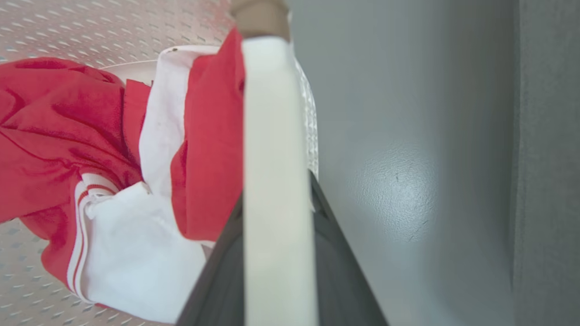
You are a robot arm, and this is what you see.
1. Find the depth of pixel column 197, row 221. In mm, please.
133 mm
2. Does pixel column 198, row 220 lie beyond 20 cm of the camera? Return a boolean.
false
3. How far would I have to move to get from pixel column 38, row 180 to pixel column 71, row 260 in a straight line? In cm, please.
5.2 cm
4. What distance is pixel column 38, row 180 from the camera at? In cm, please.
15.9 cm
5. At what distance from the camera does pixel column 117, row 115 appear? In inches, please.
7.3 in
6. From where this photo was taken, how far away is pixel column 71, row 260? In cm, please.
16.0 cm
